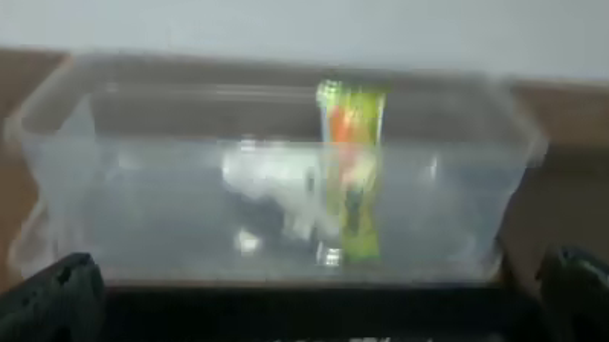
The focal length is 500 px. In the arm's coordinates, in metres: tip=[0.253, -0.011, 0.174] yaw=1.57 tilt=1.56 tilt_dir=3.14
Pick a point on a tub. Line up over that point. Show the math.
Tub: at (132, 161)
Going straight down, the gripper lands: below the picture
Offset right in the picture ~ -0.094 m
Offset up in the picture ~ 0.164 m
Picture right, in the arm's axes = (cos(yaw), sin(yaw)) = (cos(1.57), sin(1.57)) = (0.001, 1.000)
Picture up, in the arm's axes = (-sin(yaw), cos(yaw)) = (-1.000, 0.001)
Move = offset right * picture right + offset up * picture up = -0.094 * (0.001, 1.000) + 0.164 * (-1.000, 0.001) = (-0.164, -0.094) m
New position = tip + move = (0.253, -0.011) + (-0.164, -0.094) = (0.089, -0.105) m
Length of the move = sqrt((-0.164)**2 + (-0.094)**2) = 0.189 m
Lined up to begin with (within 0.02 m)? 0.189 >= 0.02, so no
